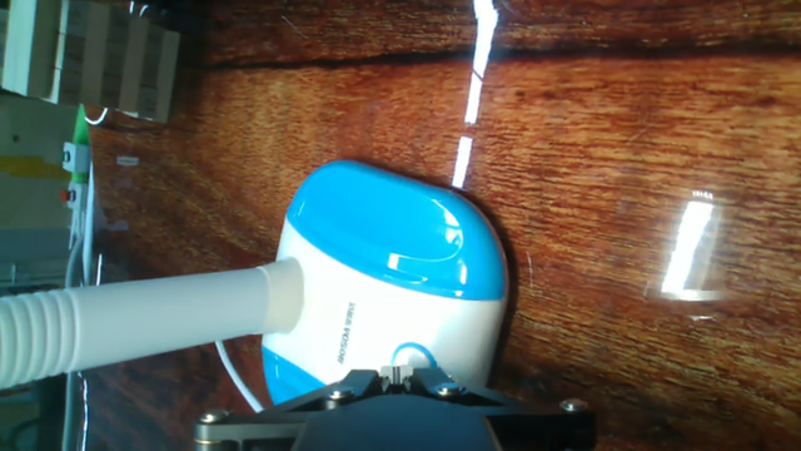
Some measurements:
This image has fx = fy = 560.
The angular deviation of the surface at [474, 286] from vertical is 63°.
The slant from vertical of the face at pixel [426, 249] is 80°.
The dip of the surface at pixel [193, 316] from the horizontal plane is 90°.
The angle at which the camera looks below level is 51°.
